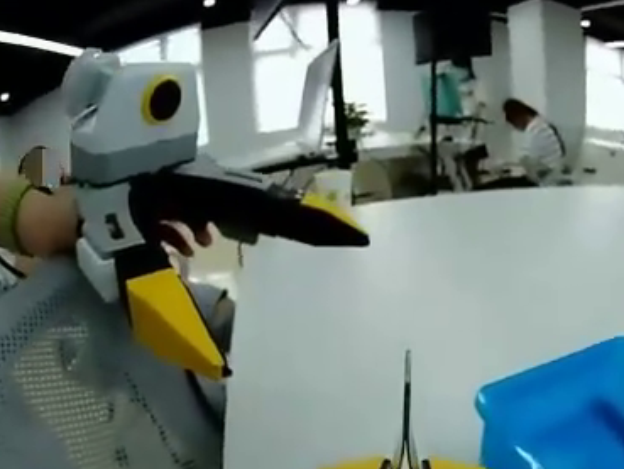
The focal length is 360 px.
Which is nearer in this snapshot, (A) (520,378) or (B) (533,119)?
(A) (520,378)

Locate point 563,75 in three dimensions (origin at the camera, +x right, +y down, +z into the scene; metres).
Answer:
(2.552, -1.885, 2.910)

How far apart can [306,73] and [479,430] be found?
0.996m

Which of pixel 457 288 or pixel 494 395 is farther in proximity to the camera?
pixel 457 288

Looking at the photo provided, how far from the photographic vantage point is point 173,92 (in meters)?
0.184

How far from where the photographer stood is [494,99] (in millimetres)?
3873

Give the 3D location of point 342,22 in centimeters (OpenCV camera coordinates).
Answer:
(20.3, -257.7, 380.8)

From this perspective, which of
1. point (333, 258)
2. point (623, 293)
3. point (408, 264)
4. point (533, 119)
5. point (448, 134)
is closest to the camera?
point (623, 293)

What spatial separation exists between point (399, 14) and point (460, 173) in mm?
2911

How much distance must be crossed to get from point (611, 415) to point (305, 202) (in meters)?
0.239

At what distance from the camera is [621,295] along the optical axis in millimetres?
273

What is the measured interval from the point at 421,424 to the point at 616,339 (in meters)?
0.138

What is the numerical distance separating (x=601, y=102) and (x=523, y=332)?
5.351 m

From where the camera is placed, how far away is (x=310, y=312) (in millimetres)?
354

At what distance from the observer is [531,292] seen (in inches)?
12.47

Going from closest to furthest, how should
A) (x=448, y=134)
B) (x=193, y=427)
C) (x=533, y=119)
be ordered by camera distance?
1. (x=193, y=427)
2. (x=533, y=119)
3. (x=448, y=134)

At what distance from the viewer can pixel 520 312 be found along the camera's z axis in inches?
11.31

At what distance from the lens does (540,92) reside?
118.69 inches

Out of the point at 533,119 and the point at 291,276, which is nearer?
the point at 291,276

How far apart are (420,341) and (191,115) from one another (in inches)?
9.52

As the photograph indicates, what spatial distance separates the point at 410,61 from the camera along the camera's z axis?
397.5cm

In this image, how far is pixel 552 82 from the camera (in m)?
2.927

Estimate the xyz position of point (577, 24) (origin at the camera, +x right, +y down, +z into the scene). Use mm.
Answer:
(2697, -2566, 2695)
